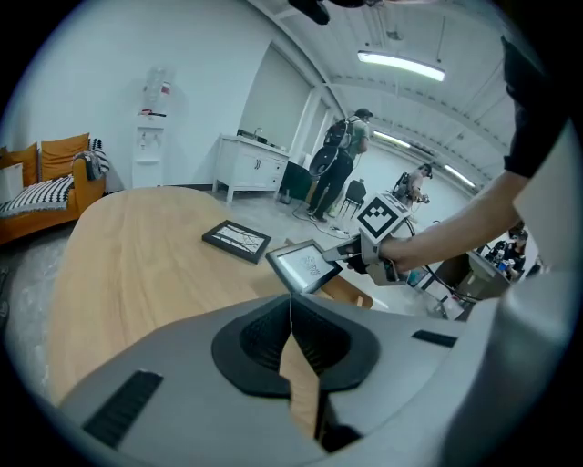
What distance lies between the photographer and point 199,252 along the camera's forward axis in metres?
0.267

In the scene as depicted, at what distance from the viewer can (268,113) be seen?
1.866m

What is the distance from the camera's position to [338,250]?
272 millimetres

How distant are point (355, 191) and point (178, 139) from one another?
120.52 inches

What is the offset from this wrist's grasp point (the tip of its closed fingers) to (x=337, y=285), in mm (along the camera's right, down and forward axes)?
(154, 136, 330)

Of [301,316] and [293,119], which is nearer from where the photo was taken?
[301,316]

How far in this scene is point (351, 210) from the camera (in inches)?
142.58

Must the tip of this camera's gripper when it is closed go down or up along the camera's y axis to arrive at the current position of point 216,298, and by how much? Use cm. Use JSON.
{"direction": "down", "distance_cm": 6.0}

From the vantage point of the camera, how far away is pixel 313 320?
7.7cm

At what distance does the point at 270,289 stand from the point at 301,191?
2514 mm

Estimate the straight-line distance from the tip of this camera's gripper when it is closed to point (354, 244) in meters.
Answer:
0.180

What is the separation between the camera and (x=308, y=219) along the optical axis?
1.941 metres

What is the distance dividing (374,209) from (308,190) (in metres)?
2.609

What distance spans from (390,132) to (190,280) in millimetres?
5289

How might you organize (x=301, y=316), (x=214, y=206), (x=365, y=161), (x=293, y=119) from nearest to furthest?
(x=301, y=316), (x=214, y=206), (x=293, y=119), (x=365, y=161)

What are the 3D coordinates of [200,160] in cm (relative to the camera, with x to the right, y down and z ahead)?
(-109.6, -84.5, 140.7)

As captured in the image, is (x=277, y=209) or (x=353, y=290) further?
(x=277, y=209)

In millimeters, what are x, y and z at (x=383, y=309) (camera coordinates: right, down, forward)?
(748, 638, 883)

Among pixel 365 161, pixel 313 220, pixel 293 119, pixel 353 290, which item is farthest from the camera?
pixel 365 161

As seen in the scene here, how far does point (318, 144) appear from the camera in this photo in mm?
3518

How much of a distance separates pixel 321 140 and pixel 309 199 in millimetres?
2149

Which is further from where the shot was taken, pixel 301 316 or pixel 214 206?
pixel 214 206

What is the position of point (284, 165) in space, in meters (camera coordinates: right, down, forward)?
(-0.089, -1.011, 2.038)

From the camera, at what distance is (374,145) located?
4.078 m

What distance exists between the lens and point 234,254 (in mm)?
300

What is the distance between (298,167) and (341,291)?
2.180 meters

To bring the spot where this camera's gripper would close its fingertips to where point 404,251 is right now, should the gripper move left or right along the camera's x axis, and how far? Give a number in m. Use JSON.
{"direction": "right", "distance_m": 0.187}
